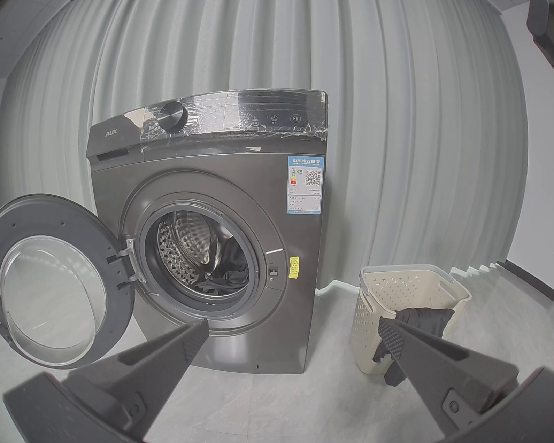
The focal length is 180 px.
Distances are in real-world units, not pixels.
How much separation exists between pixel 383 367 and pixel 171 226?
34.93 inches

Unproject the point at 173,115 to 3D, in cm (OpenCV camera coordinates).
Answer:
(-20.1, -20.5, 29.7)

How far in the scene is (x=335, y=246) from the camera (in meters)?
0.994

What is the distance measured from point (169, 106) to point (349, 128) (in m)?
0.828

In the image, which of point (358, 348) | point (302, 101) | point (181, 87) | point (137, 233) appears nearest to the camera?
point (302, 101)

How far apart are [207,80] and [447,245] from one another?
178.1 cm

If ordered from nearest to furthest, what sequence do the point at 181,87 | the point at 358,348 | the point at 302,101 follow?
1. the point at 302,101
2. the point at 358,348
3. the point at 181,87

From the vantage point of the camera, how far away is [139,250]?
16.20 inches

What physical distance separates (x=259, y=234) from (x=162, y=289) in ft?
1.101

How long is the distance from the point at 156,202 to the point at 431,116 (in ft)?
4.325

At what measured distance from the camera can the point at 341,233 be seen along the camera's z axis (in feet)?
3.250

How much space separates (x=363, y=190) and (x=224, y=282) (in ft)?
2.627

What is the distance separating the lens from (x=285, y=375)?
536mm

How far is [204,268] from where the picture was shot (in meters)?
0.743

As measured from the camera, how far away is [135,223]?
396 millimetres

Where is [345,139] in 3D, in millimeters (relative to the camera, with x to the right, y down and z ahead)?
(335, -415, 826)

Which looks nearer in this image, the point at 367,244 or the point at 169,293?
the point at 169,293

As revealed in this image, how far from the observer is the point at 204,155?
33.1cm

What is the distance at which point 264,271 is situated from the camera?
0.408m

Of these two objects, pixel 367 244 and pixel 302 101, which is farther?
pixel 367 244

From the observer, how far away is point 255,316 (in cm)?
44.5

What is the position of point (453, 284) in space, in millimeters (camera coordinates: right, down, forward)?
(666, 232, 479)

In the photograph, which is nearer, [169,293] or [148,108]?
[148,108]
